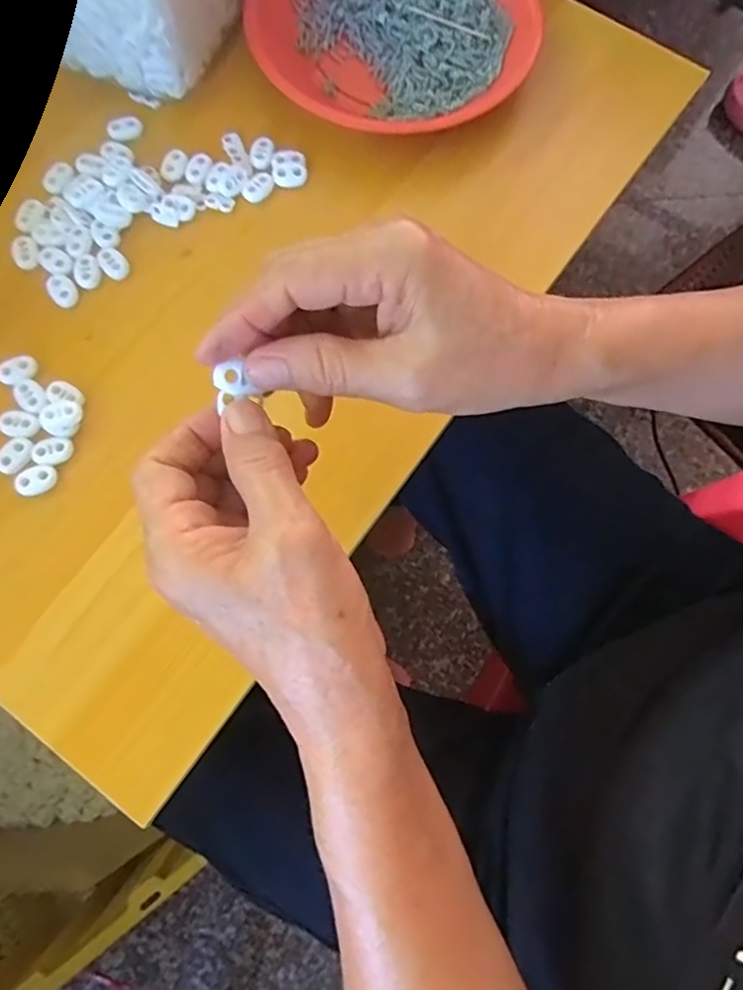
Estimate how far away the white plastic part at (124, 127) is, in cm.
40.3
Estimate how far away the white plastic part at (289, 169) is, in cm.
39.7
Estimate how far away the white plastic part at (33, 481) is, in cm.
33.6
